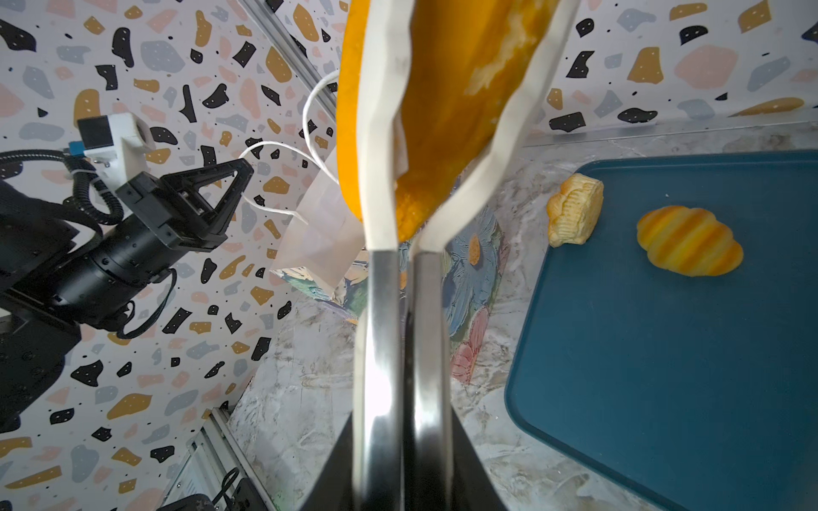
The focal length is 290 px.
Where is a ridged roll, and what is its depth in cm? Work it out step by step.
Position in the image: (688, 241)
Endpoints: (690, 208), (690, 276)
Apparent size = 276 − 208 = 68 px
Actual size ≈ 6.8 cm
Distance = focal length × actual size ÷ apparent size = 290 × 6.8 ÷ 68 = 29.0 cm
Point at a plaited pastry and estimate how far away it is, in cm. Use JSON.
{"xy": [573, 210], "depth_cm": 35.0}
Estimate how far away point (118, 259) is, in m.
0.27
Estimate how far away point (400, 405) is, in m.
0.06
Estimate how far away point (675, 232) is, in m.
0.30
